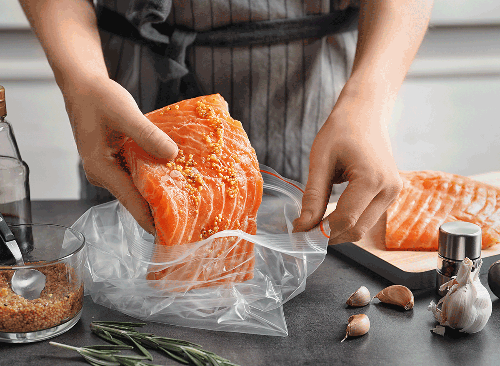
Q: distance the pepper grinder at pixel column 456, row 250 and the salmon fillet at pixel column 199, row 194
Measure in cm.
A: 23.4 cm.
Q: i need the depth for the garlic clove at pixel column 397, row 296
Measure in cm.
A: 60.5 cm.
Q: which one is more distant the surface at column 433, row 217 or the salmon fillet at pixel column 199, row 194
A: The surface at column 433, row 217.
